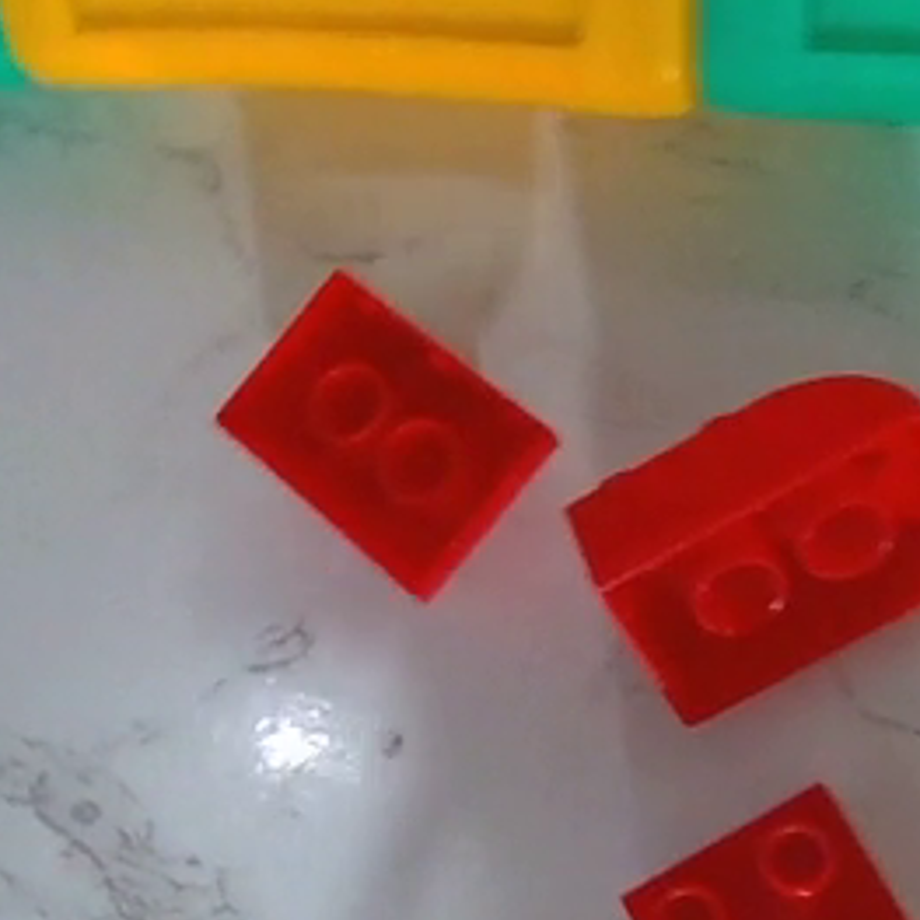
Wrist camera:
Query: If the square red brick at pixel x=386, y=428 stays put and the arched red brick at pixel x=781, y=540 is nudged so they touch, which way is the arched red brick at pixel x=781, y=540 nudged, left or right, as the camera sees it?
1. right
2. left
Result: 2
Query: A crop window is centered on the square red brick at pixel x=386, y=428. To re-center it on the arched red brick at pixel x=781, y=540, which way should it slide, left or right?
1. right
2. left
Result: 1
